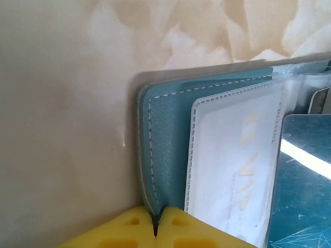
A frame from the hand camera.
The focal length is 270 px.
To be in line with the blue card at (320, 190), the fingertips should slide 7.4 centimeters right.
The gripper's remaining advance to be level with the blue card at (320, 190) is 2.6 centimeters.
